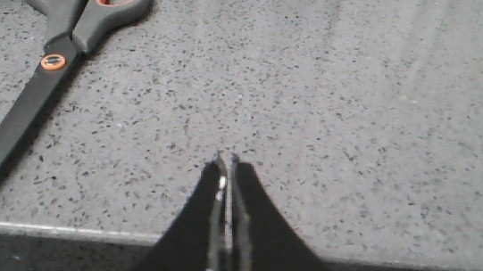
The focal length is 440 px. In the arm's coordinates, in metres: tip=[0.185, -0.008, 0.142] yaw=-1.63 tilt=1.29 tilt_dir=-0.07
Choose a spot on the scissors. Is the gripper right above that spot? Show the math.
Scissors: at (58, 45)
Where the gripper would land: (231, 242)
Error right in the image ≈ -0.075 m
Error up in the image ≈ 0.091 m
Image right, in the arm's axes = (cos(yaw), sin(yaw)) = (cos(-1.63), sin(-1.63)) = (-0.059, -0.998)
Image up, in the arm's axes = (-sin(yaw), cos(yaw)) = (0.998, -0.059)
Move = error right × image right + error up × image up = -0.075 × (-0.059, -0.998) + 0.091 × (0.998, -0.059) = (0.095, 0.069) m
Target = tip + move = (0.185, -0.008) + (0.095, 0.069) = (0.280, 0.061) m
Distance to move = √(0.095² + 0.069²) = 0.117 m
Lined up (within 0.02 m)? 0.117 ≥ 0.02, so no
